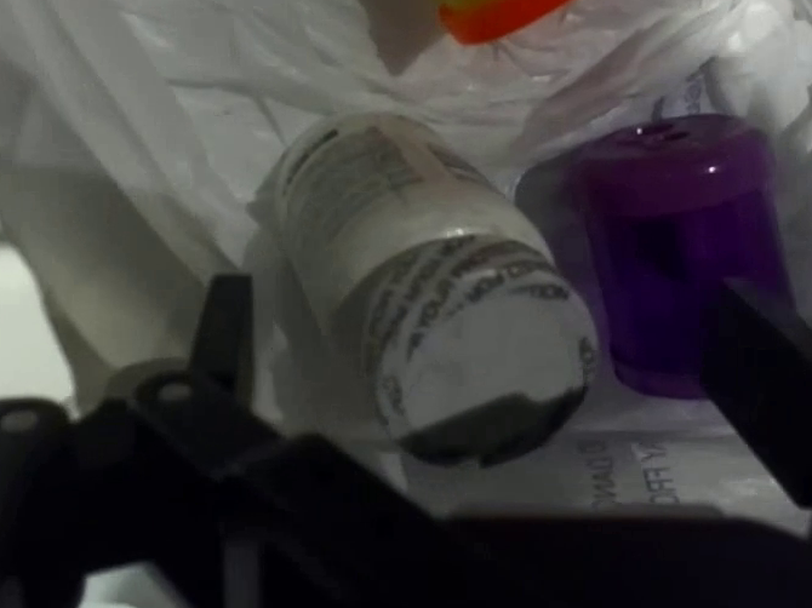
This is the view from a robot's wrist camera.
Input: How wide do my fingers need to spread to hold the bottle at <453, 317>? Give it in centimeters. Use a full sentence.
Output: In reality, the bottle at <453, 317> is 4.1 cm wide.
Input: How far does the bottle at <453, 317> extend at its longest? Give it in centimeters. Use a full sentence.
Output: The real-world length of the bottle at <453, 317> comes to approximately 7.8 cm.
